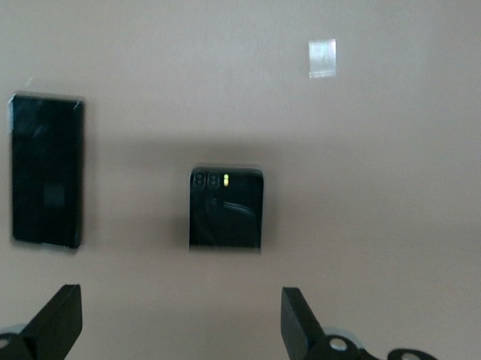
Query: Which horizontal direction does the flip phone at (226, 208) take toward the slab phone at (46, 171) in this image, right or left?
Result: Left.
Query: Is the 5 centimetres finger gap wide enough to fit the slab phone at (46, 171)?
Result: No.
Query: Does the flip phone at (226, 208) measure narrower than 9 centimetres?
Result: Yes.
